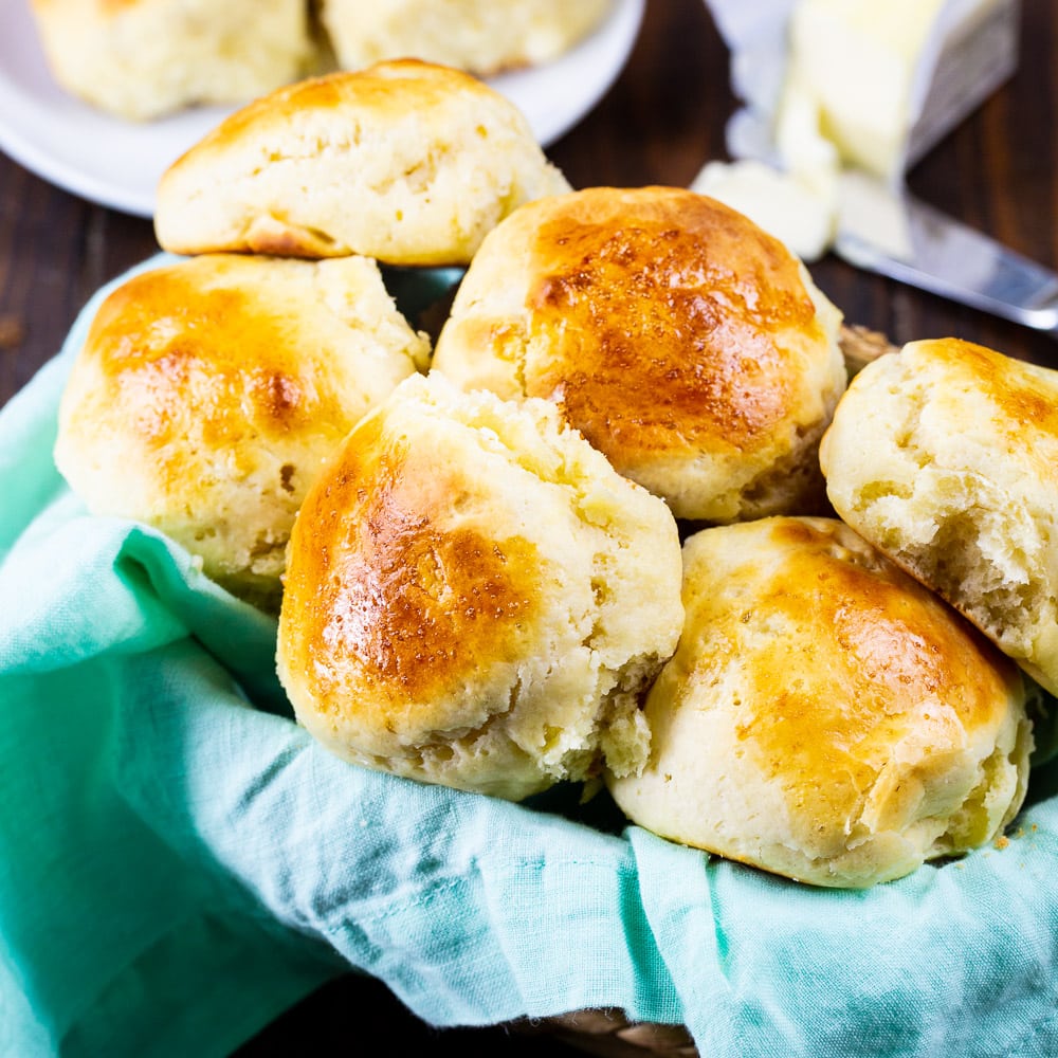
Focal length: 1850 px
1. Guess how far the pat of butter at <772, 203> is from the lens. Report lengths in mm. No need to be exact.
461 mm
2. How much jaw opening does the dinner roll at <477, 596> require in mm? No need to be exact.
64 mm
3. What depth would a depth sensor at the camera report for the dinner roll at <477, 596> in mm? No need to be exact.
263 mm
